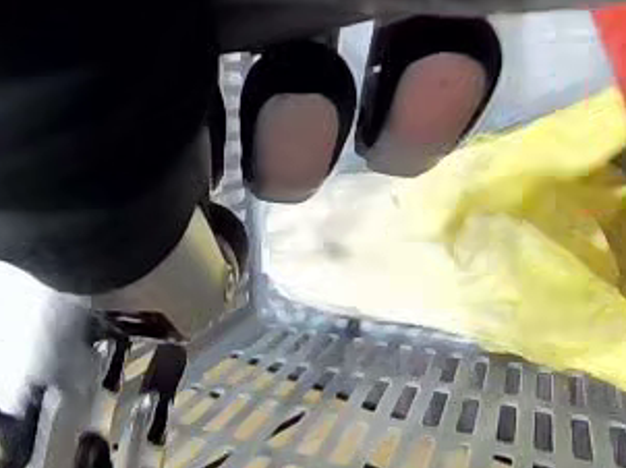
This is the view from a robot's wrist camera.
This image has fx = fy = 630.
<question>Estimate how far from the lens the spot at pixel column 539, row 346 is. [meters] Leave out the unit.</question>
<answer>0.323</answer>
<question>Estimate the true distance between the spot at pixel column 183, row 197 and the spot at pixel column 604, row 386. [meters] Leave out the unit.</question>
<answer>0.289</answer>
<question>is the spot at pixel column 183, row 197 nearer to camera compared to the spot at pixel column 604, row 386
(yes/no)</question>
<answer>Yes</answer>
